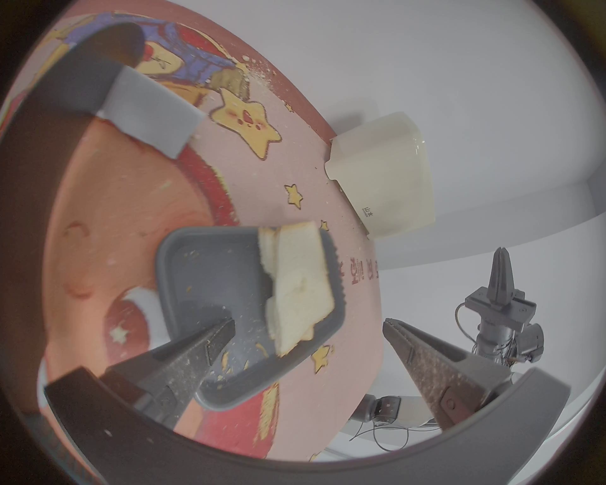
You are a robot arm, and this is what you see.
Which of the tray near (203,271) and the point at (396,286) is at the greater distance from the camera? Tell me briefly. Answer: The point at (396,286) is farther.
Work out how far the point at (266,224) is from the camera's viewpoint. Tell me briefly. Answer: Approximately 138 millimeters.
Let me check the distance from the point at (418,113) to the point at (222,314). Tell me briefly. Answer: Roughly 510 millimeters in a straight line.
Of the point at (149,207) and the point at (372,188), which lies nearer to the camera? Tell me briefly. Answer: The point at (149,207) is the nearer one.
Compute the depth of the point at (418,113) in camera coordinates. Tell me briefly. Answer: Approximately 278 millimeters.
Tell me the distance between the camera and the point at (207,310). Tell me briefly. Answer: That's 83 millimeters.
